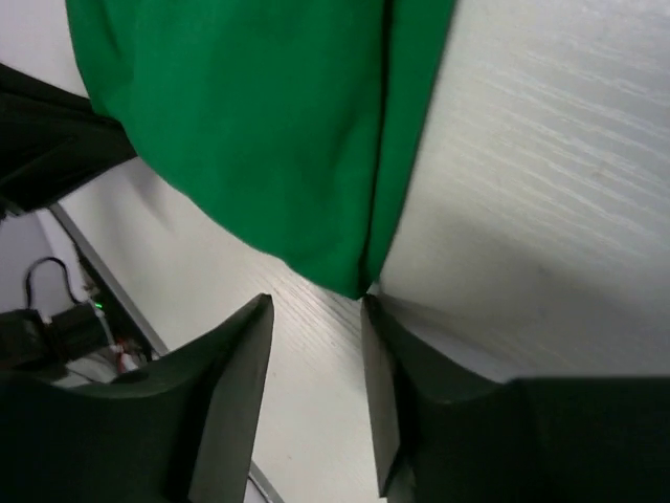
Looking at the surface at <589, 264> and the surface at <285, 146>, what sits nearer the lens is the surface at <589, 264>.
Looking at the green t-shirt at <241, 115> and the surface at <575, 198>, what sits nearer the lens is the surface at <575, 198>.
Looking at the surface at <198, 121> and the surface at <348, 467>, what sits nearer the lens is the surface at <198, 121>.
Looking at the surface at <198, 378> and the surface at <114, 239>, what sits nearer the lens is the surface at <198, 378>.
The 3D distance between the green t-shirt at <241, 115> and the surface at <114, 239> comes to 337 mm.
